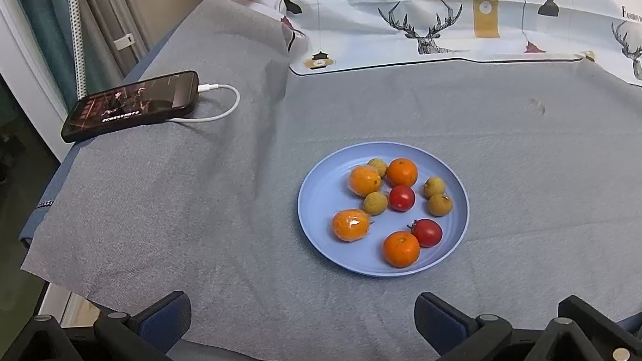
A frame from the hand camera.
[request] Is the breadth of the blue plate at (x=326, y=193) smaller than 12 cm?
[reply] No
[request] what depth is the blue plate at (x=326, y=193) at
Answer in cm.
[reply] 41.9 cm.
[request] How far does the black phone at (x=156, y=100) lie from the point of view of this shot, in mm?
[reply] Looks like 326 mm.
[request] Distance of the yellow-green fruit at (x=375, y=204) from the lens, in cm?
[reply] 38.7 cm from the camera.
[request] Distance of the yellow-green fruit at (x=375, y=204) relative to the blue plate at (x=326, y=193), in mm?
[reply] Roughly 64 mm in a straight line.
